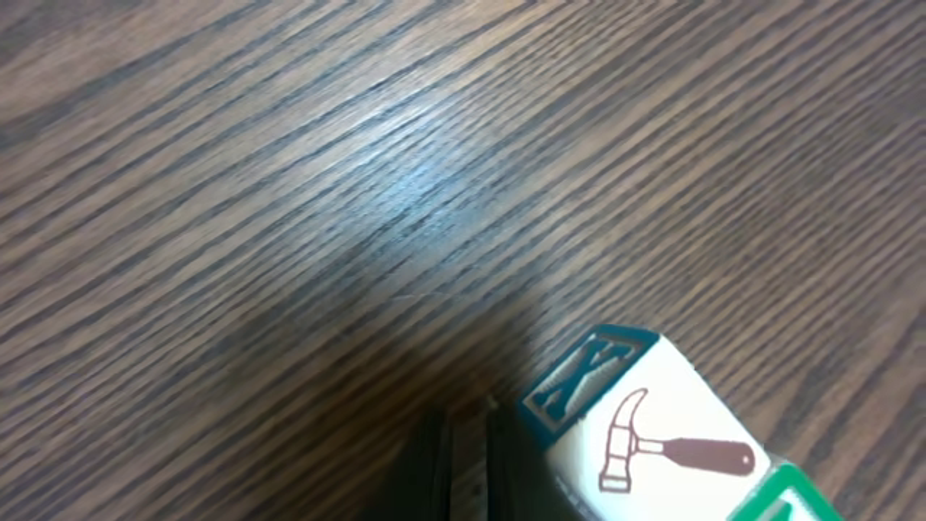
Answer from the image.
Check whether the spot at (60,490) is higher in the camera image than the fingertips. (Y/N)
N.
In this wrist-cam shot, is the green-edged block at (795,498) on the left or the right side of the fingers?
Right, as far as I can tell.
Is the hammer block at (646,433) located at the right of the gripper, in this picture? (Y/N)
Y
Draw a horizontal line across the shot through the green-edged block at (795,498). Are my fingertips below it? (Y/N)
N.
